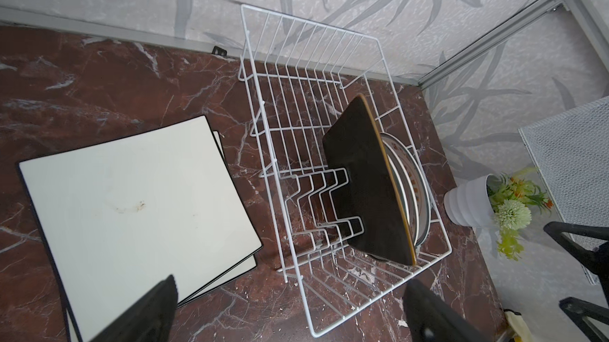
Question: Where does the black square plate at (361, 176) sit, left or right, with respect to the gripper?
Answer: right

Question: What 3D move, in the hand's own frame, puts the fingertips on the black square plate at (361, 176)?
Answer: right by 107 mm / down by 83 mm / forward by 230 mm

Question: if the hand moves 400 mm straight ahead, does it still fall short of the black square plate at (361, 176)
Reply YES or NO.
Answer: NO

